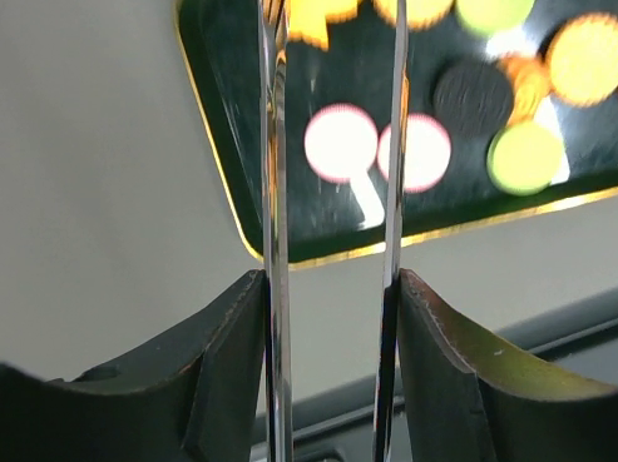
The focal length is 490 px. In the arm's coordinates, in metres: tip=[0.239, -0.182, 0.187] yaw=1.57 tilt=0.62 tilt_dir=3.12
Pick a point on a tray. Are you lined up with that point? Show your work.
Tray: at (617, 152)
Going straight down, the gripper lands at: (330, 183)
Offset right in the picture ≈ 0.181 m
Offset up in the picture ≈ 0.019 m
Picture right, in the arm's axes = (cos(yaw), sin(yaw)) = (cos(1.57), sin(1.57)) = (0.001, 1.000)
Picture up, in the arm's axes = (-sin(yaw), cos(yaw)) = (-1.000, 0.001)
Move = offset right * picture right + offset up * picture up = 0.181 * (0.001, 1.000) + 0.019 * (-1.000, 0.001) = (-0.019, 0.181) m
Goal = tip + move = (0.239, -0.182) + (-0.019, 0.181) = (0.220, -0.001) m
Length of the move = sqrt((-0.019)^2 + 0.181^2) = 0.182 m
Lined up (within 0.02 m)? 0.182 >= 0.02, so no
